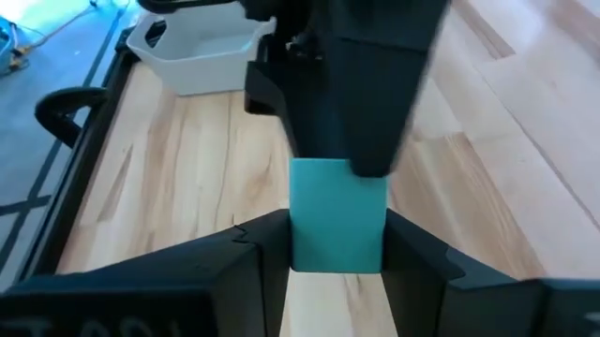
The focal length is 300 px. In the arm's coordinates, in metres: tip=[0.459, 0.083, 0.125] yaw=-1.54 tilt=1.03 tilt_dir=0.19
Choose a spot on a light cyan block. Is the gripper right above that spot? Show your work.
Light cyan block: at (338, 220)
Spot straight below the gripper: (331, 224)
Offset right in the picture: about 0.005 m
Offset up in the picture: about -0.007 m
Picture right, in the arm's axes = (cos(yaw), sin(yaw)) = (cos(-1.54), sin(-1.54)) = (0.031, -1.000)
Picture up, in the arm's axes = (-sin(yaw), cos(yaw)) = (1.000, 0.031)
Move = offset right * picture right + offset up * picture up = 0.005 * (0.031, -1.000) + (-0.007) * (1.000, 0.031) = (-0.007, -0.005) m
Goal = tip + move = (0.459, 0.083) + (-0.007, -0.005) = (0.452, 0.078) m
Length of the move = sqrt((-0.007)^2 + (-0.005)^2) = 0.009 m
Lined up (within 0.02 m)? 0.009 < 0.02, so yes
